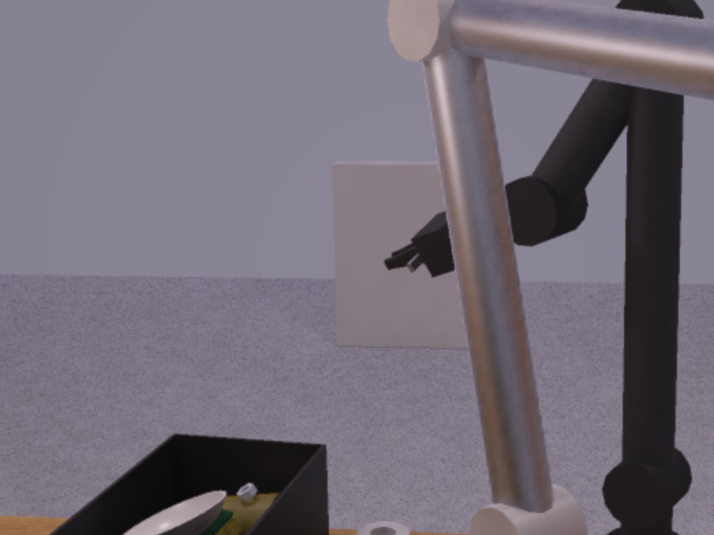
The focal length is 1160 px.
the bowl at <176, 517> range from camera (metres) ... 1.31
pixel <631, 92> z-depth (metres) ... 1.20
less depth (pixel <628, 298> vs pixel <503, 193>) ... pixel <503, 193>
